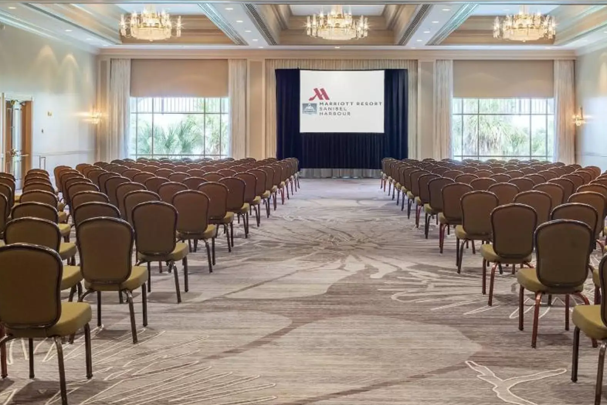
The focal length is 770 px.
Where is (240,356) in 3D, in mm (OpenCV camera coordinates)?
(-403, 998, 5128)

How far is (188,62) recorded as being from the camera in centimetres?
2397

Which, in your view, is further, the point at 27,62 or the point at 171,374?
the point at 27,62

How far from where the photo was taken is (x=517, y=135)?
23.7 metres

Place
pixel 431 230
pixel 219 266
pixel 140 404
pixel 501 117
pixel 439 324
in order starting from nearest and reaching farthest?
pixel 140 404
pixel 439 324
pixel 219 266
pixel 431 230
pixel 501 117

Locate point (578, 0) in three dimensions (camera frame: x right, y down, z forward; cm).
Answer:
(474, -347, 1286)

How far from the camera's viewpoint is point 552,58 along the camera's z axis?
75.4 ft

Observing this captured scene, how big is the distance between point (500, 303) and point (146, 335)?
119 inches

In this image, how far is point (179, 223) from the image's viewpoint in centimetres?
807

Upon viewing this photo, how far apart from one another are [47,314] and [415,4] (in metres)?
11.4

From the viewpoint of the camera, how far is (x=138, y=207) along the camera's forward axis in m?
6.66

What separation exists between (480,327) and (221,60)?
63.2 feet

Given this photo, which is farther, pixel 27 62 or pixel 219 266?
pixel 27 62

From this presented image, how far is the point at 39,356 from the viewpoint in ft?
17.1

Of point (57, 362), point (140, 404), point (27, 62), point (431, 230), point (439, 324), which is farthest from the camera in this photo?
point (27, 62)

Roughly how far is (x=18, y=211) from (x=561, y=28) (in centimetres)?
1763

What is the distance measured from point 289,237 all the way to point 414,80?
1373 cm

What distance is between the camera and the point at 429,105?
23.5m

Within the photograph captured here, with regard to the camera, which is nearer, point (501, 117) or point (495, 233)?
point (495, 233)

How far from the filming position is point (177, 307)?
21.9 ft

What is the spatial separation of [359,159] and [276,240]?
1518 centimetres

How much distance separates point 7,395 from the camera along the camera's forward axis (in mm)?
4444

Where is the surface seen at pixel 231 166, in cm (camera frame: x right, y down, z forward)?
(-136, -70, 1478)
